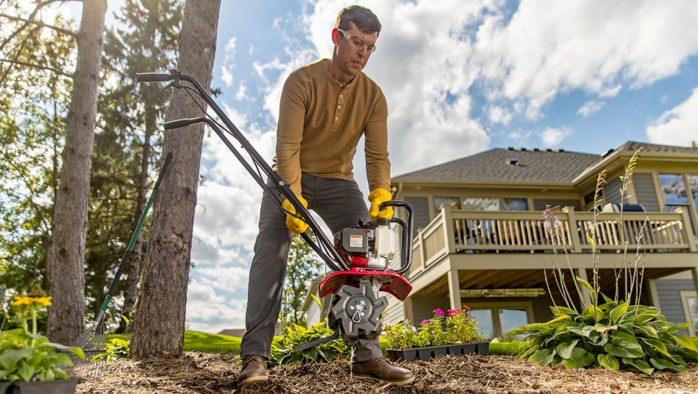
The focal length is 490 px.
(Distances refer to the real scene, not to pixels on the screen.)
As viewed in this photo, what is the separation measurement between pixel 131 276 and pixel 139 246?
0.91m

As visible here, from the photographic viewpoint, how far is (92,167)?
623 inches

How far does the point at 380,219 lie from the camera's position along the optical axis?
8.18 feet

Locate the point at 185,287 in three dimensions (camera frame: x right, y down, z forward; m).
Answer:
(-1.29, 0.72, 3.89)

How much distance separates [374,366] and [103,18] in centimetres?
733

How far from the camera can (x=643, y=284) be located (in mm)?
12680

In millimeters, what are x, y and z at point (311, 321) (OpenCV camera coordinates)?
(-1643, 5470, 21703)

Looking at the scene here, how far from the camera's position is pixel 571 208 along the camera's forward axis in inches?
416

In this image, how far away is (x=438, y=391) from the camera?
2.55 m

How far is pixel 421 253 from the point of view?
492 inches

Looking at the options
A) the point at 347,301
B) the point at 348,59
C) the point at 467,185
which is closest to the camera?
the point at 347,301

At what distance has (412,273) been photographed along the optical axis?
1352cm

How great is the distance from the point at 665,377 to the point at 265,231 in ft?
9.19

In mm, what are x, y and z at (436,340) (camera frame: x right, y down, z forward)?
(764, 1256, 4316)

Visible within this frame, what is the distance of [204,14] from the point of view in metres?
4.62

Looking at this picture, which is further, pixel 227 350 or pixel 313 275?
pixel 313 275

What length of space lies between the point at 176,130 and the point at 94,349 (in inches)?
74.2

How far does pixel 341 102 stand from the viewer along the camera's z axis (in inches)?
115

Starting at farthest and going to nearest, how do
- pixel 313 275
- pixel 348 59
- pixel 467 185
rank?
pixel 313 275, pixel 467 185, pixel 348 59

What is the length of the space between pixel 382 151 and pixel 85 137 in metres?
5.42

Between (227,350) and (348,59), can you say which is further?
(227,350)

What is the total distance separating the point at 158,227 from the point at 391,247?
2254 millimetres
